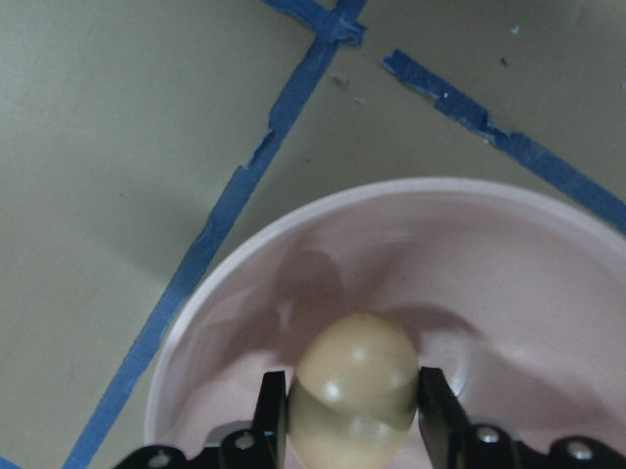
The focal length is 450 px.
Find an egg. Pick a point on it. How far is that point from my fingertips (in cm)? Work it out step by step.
Where the fingertips would meet: pixel (350, 398), depth ≈ 16.0 cm
Egg: pixel (354, 387), depth ≈ 14.6 cm
Ahead = object depth − fingertip depth = 14.6 − 16.0 = -1.4 cm
Right of the fingertips ≈ 0.0 cm
Down from the fingertips ≈ -0.9 cm
Straight-line distance = √(ahead² + right² + down²) = √((-1.4)² + 0.0² + (-0.9)²) = 1.7 cm
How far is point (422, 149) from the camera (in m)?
0.174
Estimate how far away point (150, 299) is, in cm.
18.8
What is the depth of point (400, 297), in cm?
17.6
